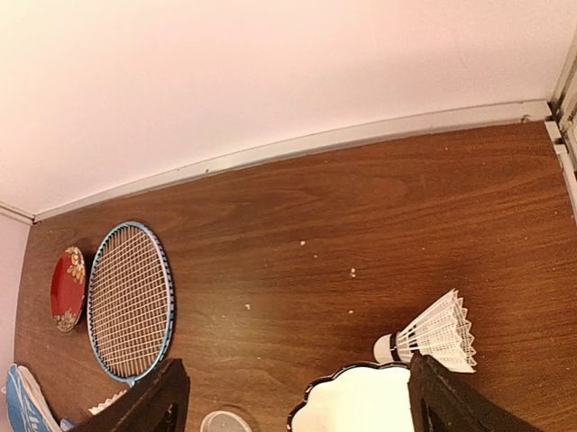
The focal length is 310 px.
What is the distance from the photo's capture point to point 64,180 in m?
0.469

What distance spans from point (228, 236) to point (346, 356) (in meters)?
0.182

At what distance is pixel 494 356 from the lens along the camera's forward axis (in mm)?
194

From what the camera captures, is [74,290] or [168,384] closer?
[168,384]

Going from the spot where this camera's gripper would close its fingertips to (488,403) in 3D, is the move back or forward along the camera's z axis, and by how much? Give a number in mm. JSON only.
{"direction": "back", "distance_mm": 36}

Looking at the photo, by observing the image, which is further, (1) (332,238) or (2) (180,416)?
(1) (332,238)

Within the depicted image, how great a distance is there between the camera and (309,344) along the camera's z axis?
0.263 m

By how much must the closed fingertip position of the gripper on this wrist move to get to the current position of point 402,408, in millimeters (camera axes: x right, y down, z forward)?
(84, 97, 104)

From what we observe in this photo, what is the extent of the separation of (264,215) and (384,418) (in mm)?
232

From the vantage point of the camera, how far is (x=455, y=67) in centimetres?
23.5

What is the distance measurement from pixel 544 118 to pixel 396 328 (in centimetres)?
27.0

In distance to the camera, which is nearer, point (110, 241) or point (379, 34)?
point (379, 34)

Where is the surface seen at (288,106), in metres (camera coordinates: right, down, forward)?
(-0.004, -0.113, 0.307)

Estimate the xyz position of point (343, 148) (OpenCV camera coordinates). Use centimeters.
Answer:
(5.3, -6.9, 31.7)

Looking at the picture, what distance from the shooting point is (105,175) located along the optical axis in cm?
45.2

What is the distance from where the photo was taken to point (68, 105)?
287mm

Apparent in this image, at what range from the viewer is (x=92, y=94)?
0.908 feet

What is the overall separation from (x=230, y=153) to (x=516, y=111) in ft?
1.143

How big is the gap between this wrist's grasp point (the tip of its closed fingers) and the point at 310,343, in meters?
0.183

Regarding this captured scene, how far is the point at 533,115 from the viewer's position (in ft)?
0.798

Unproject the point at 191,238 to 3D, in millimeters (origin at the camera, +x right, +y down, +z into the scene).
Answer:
(-124, 30, 361)

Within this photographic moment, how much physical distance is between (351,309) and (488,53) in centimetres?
26.7

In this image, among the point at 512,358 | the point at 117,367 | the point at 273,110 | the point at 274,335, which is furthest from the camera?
the point at 117,367

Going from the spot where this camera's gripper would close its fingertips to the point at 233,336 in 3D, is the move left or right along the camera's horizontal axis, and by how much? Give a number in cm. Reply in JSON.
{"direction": "left", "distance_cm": 6.4}

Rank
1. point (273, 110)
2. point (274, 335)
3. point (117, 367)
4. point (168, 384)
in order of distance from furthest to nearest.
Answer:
point (117, 367), point (273, 110), point (274, 335), point (168, 384)

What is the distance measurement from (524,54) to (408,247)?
0.220 meters

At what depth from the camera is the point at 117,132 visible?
345 millimetres
